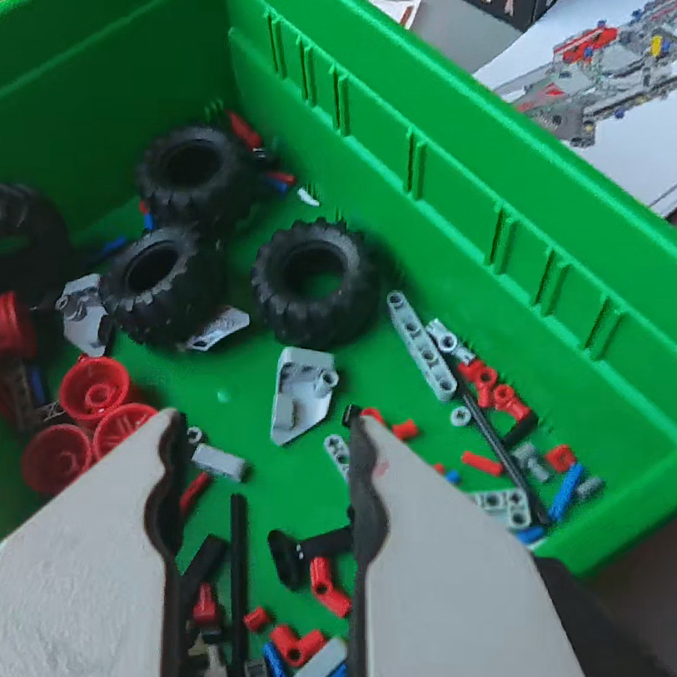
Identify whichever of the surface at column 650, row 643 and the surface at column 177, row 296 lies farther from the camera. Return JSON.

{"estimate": "surface at column 177, row 296"}

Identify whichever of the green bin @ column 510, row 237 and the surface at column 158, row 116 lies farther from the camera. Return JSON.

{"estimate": "surface at column 158, row 116"}

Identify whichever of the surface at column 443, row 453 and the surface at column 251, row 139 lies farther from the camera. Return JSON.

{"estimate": "surface at column 251, row 139"}

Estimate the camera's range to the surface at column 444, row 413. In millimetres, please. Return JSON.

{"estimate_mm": 281}

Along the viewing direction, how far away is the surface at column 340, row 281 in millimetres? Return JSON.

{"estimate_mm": 323}

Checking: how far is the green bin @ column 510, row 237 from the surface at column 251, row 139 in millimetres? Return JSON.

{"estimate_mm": 177}

